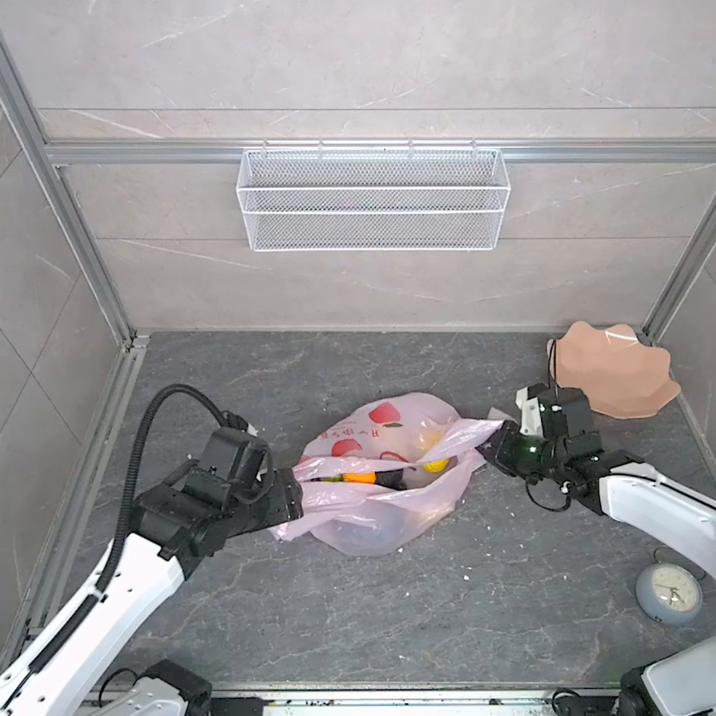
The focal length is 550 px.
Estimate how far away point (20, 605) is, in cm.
90.6
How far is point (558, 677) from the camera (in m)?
0.797
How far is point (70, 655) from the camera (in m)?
0.433
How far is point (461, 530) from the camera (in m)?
0.940
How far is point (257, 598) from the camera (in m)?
0.865
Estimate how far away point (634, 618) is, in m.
0.847
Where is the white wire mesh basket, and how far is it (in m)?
(445, 208), 0.951 m
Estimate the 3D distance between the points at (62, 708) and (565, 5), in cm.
99.8
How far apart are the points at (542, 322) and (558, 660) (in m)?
0.708
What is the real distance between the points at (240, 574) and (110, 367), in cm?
61.1
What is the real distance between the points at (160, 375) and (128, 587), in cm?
74.5
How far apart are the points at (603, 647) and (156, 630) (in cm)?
66.9
